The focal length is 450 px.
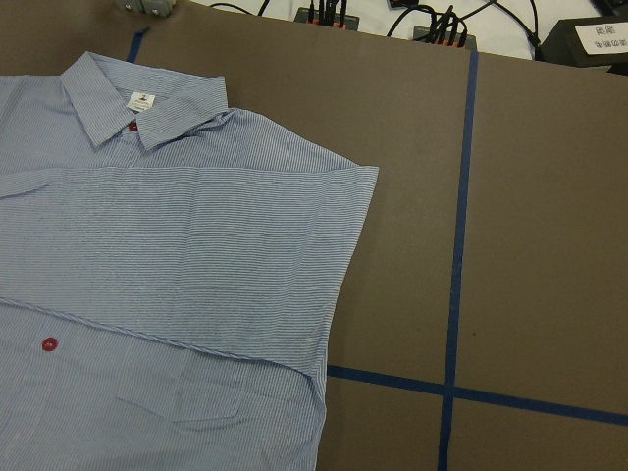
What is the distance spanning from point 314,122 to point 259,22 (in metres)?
0.155

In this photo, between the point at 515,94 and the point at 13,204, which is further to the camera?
the point at 515,94

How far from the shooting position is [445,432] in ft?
1.347

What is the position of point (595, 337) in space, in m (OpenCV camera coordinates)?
(0.275, 0.101, 0.444)

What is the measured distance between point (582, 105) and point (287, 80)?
0.349 meters

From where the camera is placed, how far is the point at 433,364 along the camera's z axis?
0.430 metres

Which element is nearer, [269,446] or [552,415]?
[269,446]

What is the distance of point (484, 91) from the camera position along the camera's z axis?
1.754 ft

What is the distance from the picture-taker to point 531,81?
1.777ft

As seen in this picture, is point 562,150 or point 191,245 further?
point 562,150

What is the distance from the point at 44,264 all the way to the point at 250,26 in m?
0.356

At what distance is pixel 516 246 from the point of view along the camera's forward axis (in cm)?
47.2

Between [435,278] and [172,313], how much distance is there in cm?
26.0

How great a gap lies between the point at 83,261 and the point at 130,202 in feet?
0.240

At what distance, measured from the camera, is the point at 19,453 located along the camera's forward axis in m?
0.385

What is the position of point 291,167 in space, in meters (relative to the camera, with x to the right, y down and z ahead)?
(-0.025, -0.073, 0.493)

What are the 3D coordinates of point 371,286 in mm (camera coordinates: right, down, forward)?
(56, 52, 453)

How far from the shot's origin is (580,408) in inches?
16.59

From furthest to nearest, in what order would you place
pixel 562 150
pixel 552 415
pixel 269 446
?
1. pixel 562 150
2. pixel 552 415
3. pixel 269 446

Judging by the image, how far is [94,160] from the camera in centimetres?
48.4

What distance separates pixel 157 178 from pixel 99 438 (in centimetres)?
25.2

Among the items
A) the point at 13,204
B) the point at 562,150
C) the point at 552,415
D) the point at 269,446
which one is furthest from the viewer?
the point at 562,150

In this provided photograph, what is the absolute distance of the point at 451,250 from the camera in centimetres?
46.8
